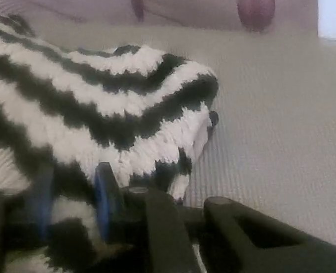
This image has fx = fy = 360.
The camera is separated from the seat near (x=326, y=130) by 27.3 cm.
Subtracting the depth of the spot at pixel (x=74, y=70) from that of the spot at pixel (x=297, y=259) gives -11.9 cm.
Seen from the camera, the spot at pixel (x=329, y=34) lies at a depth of 47.6 cm.
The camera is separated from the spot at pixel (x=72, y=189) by 13.1 cm.
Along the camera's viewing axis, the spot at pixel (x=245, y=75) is 35.6 cm out.
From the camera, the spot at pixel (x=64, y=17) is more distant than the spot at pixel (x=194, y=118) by 32.3 cm.
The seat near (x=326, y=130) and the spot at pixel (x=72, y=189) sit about 21.5 cm from each other.
